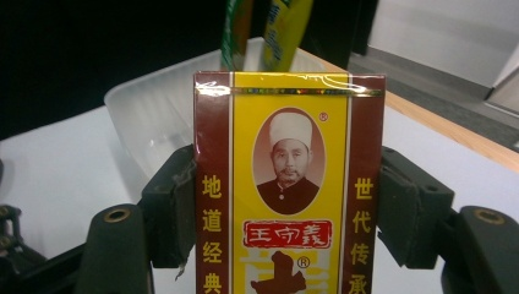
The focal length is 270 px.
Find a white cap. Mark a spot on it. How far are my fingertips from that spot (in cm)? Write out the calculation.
Where the fingertips would meet: at (280, 162), depth ≈ 11.2 cm
White cap: at (290, 125), depth ≈ 8.1 cm
Forward = object depth - fingertip depth = 8.1 - 11.2 = -3.1 cm
Right of the fingertips ≈ 0.1 cm
Down from the fingertips ≈ -1.3 cm
Straight-line distance = sqrt(forward^2 + right^2 + down^2) = sqrt((-3.1)^2 + 0.1^2 + (-1.3)^2) = 3.4 cm
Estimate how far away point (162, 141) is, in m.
0.37
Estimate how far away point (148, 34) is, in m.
1.15
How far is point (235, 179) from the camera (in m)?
0.08
